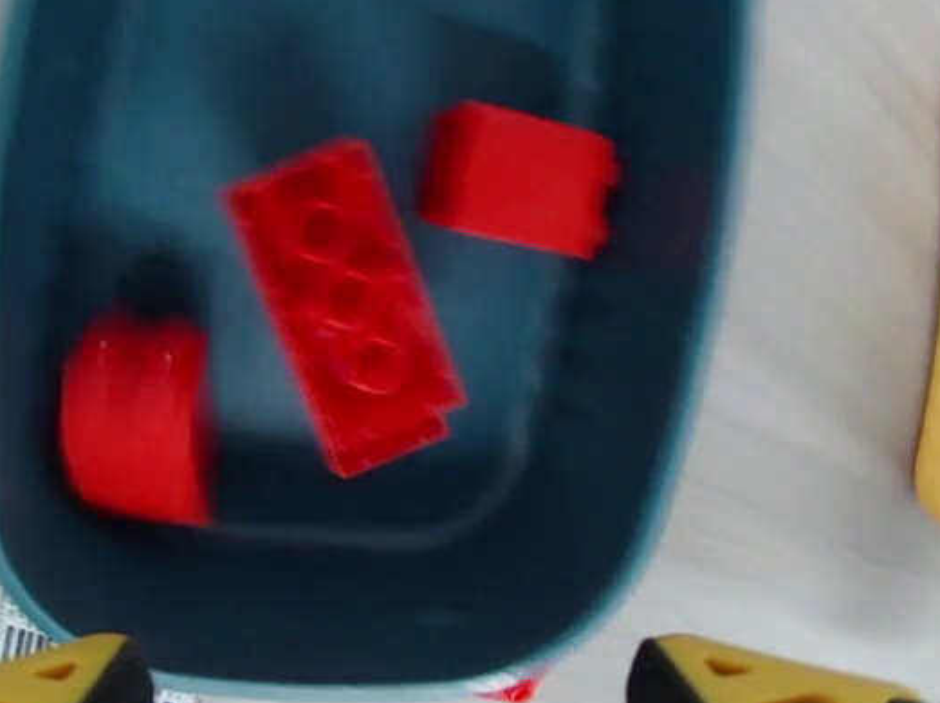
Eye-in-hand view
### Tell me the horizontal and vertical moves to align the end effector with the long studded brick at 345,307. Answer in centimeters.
Left by 0.7 centimetres, up by 0.9 centimetres

